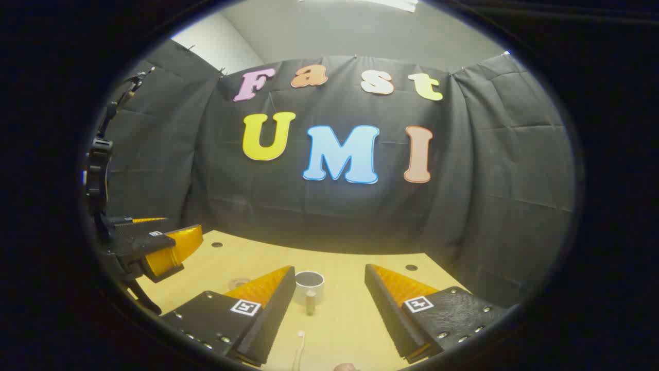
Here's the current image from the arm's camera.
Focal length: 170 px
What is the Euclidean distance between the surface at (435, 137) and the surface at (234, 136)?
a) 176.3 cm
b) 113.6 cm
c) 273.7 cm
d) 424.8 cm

b

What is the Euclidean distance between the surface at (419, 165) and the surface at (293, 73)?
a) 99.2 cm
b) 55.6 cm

a

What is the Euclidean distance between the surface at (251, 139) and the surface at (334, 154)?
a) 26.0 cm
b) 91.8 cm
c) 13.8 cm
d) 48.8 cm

d

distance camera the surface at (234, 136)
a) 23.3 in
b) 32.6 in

b

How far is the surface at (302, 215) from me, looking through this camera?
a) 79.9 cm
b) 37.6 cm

a

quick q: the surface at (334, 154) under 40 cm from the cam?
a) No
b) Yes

a

